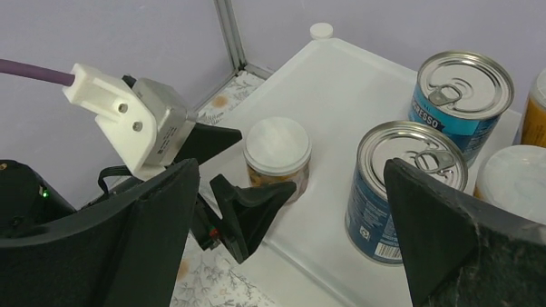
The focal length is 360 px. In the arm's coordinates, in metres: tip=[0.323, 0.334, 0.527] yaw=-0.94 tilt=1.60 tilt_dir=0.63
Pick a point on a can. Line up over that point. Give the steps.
Can: pixel (464, 91)
Going straight down, the gripper lands at: (312, 305)
Offset right in the image ≈ 0.151 m
Offset up in the image ≈ 0.154 m
Image right, in the arm's axes = (cos(yaw), sin(yaw)) = (cos(-0.94), sin(-0.94)) = (0.590, -0.808)
Image up, in the arm's axes = (-sin(yaw), cos(yaw)) = (0.808, 0.590)
Move = offset right × image right + offset up × image up = 0.151 × (0.590, -0.808) + 0.154 × (0.808, 0.590) = (0.214, -0.031) m
New position = tip + move = (0.323, 0.334) + (0.214, -0.031) = (0.537, 0.303) m
Distance to move = √(0.214² + (-0.031)²) = 0.216 m
Already lined up (within 0.02 m)? 0.216 ≥ 0.02, so no
